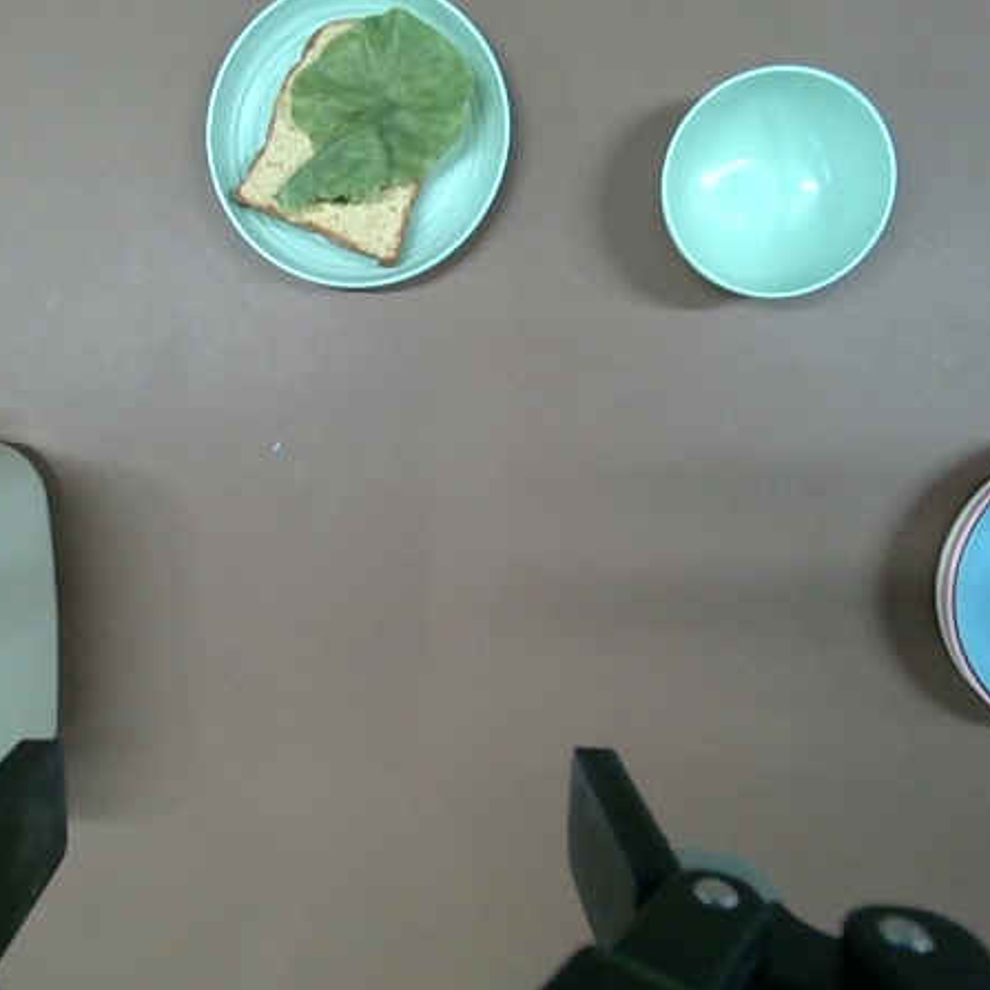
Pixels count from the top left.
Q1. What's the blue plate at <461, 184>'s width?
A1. 202 mm

